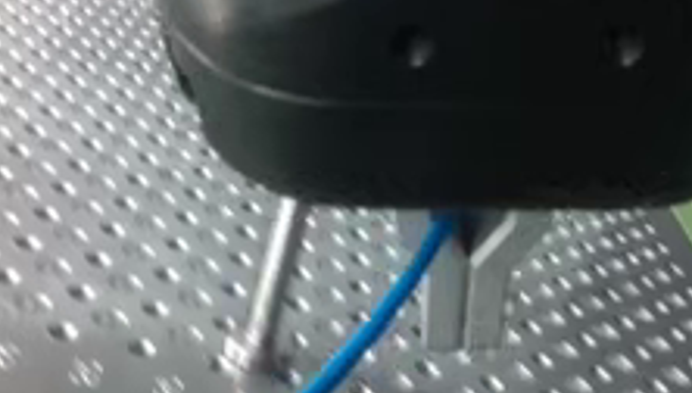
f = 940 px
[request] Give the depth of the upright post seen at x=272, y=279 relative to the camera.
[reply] The upright post seen at x=272, y=279 sits 24.8 centimetres from the camera.
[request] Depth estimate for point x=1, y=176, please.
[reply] Point x=1, y=176 sits 31.9 centimetres from the camera.
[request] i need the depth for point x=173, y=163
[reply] The distance between the lens and point x=173, y=163 is 35.8 centimetres.
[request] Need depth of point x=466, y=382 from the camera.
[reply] Seen from the camera, point x=466, y=382 lies at a depth of 27.4 centimetres.
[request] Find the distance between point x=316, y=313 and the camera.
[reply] By my estimate, point x=316, y=313 is 28.7 centimetres from the camera.
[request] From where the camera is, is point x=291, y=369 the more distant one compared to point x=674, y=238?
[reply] no
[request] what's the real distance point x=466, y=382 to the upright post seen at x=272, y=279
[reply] From point x=466, y=382 to the upright post seen at x=272, y=279 it is 6.8 centimetres.
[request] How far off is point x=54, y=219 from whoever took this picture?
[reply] The depth of point x=54, y=219 is 29.8 centimetres.
